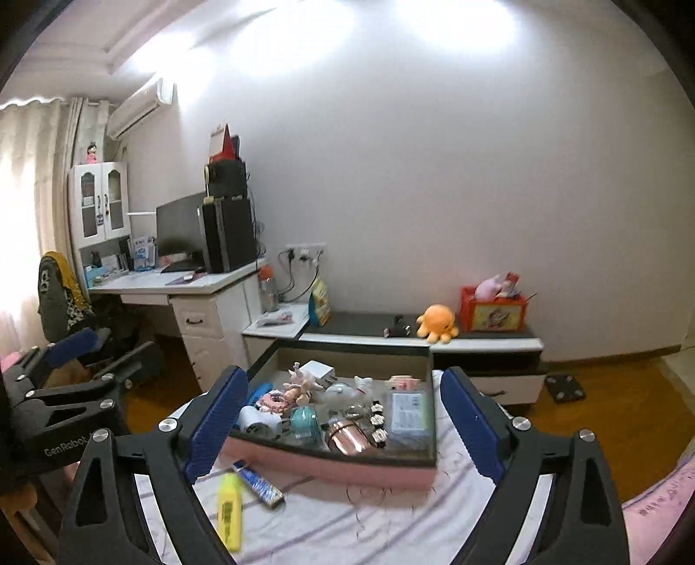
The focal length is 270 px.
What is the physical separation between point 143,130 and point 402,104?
205.9cm

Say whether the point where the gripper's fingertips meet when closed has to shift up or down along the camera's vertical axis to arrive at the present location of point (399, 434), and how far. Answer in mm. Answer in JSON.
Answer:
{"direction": "down", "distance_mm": 122}

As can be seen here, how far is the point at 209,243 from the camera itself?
47.00 inches

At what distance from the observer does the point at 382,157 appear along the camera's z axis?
1.199 meters

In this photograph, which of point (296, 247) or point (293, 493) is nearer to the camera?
point (293, 493)

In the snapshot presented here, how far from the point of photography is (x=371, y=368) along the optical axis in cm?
44.1

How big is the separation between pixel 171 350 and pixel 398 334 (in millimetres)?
1903

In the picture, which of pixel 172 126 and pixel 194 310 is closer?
pixel 194 310

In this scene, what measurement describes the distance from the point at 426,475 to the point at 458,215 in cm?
125.7

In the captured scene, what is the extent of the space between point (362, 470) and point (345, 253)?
4.093 feet

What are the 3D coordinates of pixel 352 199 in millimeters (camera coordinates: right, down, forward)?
(52, -501, 1308)

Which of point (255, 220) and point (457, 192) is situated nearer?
point (457, 192)

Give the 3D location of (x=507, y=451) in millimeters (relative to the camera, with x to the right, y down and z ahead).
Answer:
(51, 48, 61)

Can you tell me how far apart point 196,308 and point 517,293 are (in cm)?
156.6

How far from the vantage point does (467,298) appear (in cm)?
117.6

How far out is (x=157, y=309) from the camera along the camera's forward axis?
79.00 inches

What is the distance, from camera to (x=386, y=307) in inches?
57.27

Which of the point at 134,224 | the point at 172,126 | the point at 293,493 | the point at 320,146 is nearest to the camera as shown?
the point at 293,493

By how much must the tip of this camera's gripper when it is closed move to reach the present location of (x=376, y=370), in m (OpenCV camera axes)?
(0.057, 0.087, 0.309)

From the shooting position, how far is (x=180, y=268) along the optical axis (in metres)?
1.445

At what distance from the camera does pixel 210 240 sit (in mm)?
1188

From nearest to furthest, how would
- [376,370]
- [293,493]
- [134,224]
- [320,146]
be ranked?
[293,493] < [376,370] < [320,146] < [134,224]

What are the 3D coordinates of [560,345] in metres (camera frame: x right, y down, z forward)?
(1.395, 0.302, 1.263)

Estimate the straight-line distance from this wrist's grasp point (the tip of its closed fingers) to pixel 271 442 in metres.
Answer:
0.189

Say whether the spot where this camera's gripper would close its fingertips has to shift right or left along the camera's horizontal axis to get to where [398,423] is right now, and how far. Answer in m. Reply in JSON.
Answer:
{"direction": "right", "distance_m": 0.068}

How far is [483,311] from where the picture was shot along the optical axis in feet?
3.693

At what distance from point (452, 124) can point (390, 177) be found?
44.8 cm
